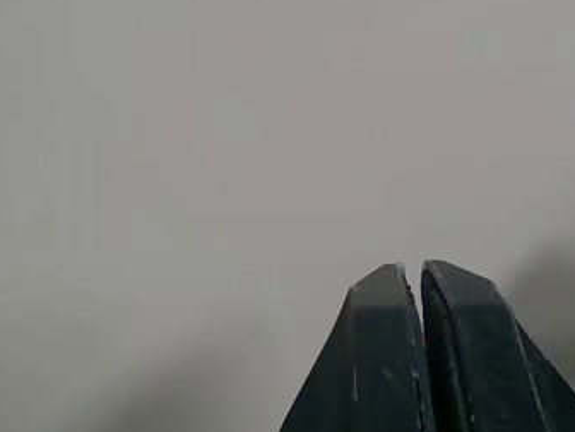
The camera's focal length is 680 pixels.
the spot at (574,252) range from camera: 17.2cm.
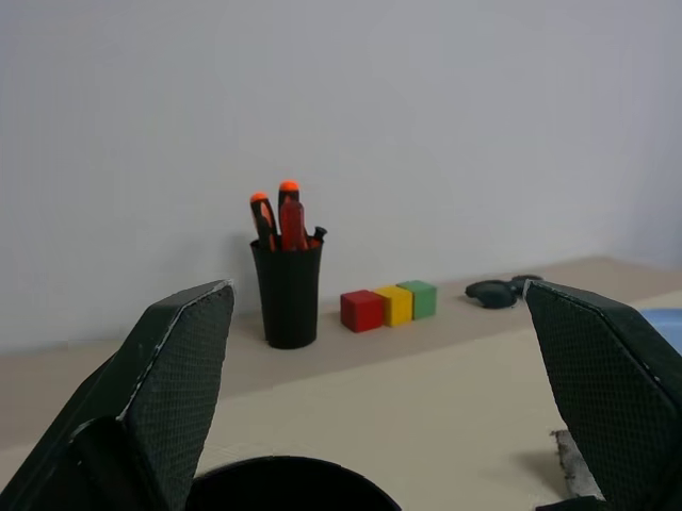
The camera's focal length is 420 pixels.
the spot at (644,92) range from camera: 83.3cm.
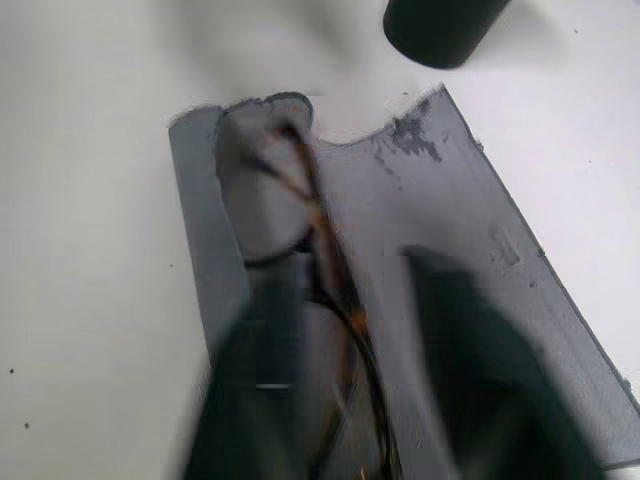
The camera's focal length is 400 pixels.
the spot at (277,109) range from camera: 15.0cm.
